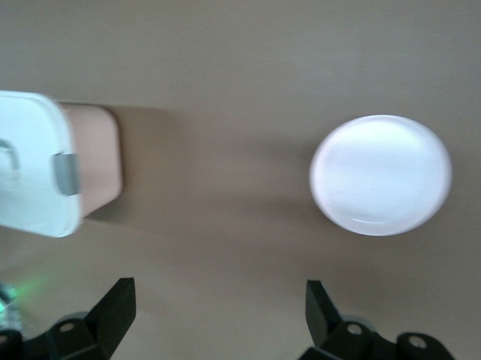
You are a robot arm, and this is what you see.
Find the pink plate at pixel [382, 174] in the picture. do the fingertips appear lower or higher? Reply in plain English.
In the picture, the fingertips appear lower than the pink plate at pixel [382, 174].
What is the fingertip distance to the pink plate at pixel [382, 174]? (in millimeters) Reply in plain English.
The gap from the gripper tips to the pink plate at pixel [382, 174] is around 359 millimetres.
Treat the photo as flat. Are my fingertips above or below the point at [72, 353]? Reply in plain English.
The fingertips appear above the point at [72, 353] in the photo.
